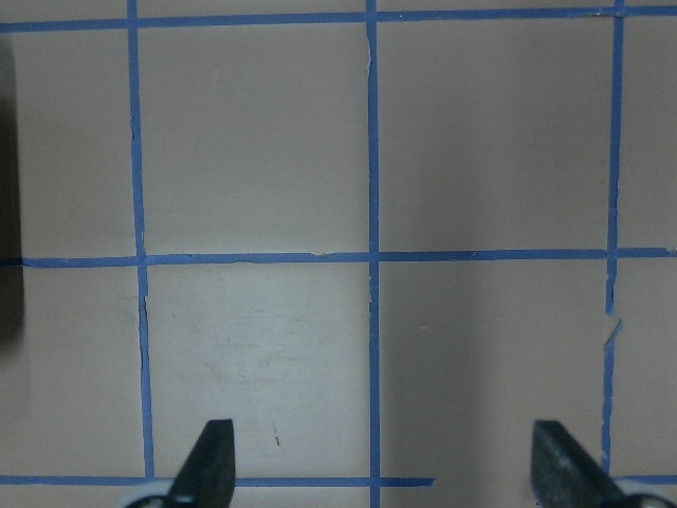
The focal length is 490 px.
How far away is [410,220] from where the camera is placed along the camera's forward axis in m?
0.50

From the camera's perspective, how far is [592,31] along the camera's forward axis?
1.586ft

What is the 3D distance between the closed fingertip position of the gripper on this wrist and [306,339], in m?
0.36

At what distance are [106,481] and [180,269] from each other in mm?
245

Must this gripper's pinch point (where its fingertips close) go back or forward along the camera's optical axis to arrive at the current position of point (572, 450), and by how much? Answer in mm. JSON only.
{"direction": "back", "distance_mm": 36}

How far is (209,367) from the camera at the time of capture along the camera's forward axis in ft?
1.70

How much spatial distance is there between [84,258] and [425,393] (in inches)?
15.08

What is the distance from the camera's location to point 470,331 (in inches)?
19.99

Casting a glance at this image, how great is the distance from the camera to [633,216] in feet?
1.63

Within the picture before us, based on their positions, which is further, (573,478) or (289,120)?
(289,120)

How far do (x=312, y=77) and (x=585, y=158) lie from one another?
28.6cm

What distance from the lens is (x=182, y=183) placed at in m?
0.50

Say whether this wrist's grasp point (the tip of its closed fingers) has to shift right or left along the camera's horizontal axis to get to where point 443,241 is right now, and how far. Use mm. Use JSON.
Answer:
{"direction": "right", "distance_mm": 92}

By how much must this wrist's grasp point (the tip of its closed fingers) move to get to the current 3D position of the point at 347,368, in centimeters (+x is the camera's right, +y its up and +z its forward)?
(-0.6, -6.1, 35.3)

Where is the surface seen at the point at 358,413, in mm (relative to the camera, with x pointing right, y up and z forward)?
(18, -165, 516)

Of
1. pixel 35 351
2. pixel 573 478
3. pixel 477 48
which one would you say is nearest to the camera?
pixel 573 478

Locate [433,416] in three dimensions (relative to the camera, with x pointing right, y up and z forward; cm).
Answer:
(9.6, -16.8, 51.5)

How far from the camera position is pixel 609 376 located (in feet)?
1.67

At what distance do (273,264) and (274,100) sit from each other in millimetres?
166

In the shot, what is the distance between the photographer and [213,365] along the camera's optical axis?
51.6 centimetres

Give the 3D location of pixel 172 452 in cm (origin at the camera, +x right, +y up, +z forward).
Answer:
(-18.0, -21.0, 52.4)

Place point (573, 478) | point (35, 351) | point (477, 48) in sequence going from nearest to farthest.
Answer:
1. point (573, 478)
2. point (477, 48)
3. point (35, 351)

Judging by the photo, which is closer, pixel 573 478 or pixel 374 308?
pixel 573 478

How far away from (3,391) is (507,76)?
2.030ft

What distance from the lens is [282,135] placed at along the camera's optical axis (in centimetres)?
49.8

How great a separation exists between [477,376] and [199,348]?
0.29 metres

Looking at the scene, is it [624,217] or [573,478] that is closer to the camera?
[573,478]
